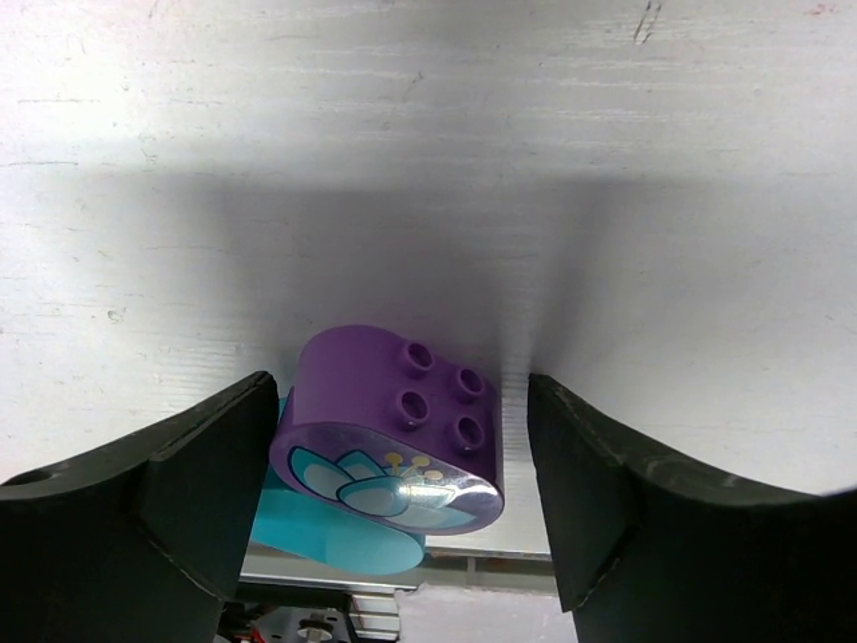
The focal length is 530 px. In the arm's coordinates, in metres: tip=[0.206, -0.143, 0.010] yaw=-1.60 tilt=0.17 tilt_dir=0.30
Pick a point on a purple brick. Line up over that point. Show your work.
Purple brick: pixel (388, 429)
Going straight down, the gripper lands at: (399, 385)
Error right in the image ≈ 0.001 m
Error up in the image ≈ 0.019 m (measured parallel to the ground, though from here the point appears below the landing spot)
Image right, in the arm's axes = (cos(yaw), sin(yaw)) = (cos(-1.60), sin(-1.60)) = (-0.029, -1.000)
Image up, in the arm's axes = (-sin(yaw), cos(yaw)) = (1.000, -0.029)
Move = error right × image right + error up × image up = 0.001 × (-0.029, -1.000) + 0.019 × (1.000, -0.029) = (0.019, -0.002) m
Goal = tip + move = (0.206, -0.143) + (0.019, -0.002) = (0.225, -0.145) m
Distance to move = √(0.019² + (-0.002)²) = 0.019 m
Lined up to begin with (within 0.02 m)? 0.019 < 0.02, so yes
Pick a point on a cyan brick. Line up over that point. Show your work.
Cyan brick: pixel (322, 529)
Going straight down, the gripper lands at: (399, 385)
Error right in the image ≈ -0.020 m
Error up in the image ≈ -0.031 m
Image right, in the arm's axes = (cos(yaw), sin(yaw)) = (cos(-1.60), sin(-1.60)) = (-0.029, -1.000)
Image up, in the arm's axes = (-sin(yaw), cos(yaw)) = (1.000, -0.029)
Move = error right × image right + error up × image up = -0.020 × (-0.029, -1.000) + (-0.031) × (1.000, -0.029) = (-0.030, 0.021) m
Goal = tip + move = (0.206, -0.143) + (-0.030, 0.021) = (0.176, -0.122) m
Distance to move = √((-0.030)² + 0.021²) = 0.037 m
Lined up to begin with (within 0.02 m)? 0.037 ≥ 0.02, so no
